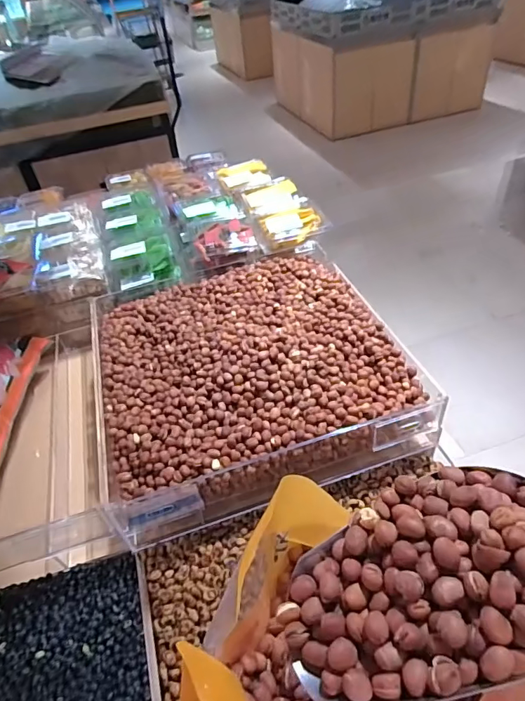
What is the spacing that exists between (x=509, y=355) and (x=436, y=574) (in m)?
2.092

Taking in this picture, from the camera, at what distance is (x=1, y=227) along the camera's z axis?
886 mm

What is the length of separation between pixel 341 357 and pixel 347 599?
0.394 meters

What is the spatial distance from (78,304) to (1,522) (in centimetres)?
37.2

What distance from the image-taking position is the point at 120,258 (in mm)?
751

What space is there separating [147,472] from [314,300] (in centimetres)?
35.0

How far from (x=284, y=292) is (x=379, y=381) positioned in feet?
0.716

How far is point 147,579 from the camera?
0.507 metres

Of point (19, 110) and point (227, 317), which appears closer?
point (227, 317)

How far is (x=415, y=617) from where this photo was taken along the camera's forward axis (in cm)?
19.9

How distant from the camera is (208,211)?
34.01 inches

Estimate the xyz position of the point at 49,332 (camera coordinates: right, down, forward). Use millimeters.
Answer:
(-384, -32, 812)

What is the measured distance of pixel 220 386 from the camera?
0.563m

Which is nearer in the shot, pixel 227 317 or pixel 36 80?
pixel 227 317

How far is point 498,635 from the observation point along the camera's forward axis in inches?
7.18

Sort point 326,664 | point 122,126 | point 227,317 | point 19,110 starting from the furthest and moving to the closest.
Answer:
1. point 122,126
2. point 19,110
3. point 227,317
4. point 326,664

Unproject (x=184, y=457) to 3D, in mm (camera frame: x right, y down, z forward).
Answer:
(-89, 121, 511)

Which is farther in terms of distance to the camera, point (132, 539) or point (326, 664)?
point (132, 539)

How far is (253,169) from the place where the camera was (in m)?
0.972

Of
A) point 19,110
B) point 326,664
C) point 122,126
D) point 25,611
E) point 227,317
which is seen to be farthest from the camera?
point 122,126

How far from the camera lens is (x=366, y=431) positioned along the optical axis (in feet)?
1.721

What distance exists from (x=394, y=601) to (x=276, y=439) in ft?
0.995

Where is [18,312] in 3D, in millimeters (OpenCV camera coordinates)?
(-399, -61, 737)
